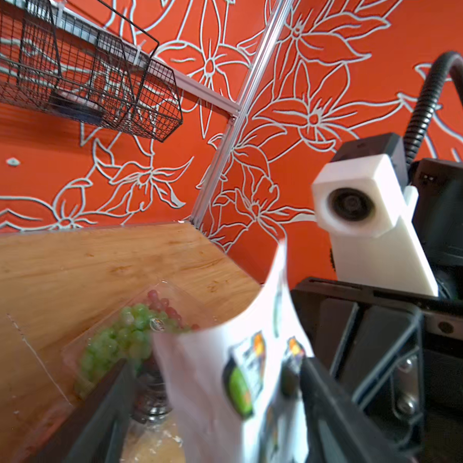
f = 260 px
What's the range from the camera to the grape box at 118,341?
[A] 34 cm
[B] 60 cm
[A]
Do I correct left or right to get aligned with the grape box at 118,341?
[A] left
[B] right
[A]
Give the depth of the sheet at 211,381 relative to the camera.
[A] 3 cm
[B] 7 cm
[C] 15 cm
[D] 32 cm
[B]
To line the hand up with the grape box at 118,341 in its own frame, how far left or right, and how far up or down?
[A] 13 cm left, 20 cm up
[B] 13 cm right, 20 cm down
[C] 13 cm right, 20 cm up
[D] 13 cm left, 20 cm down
[D]
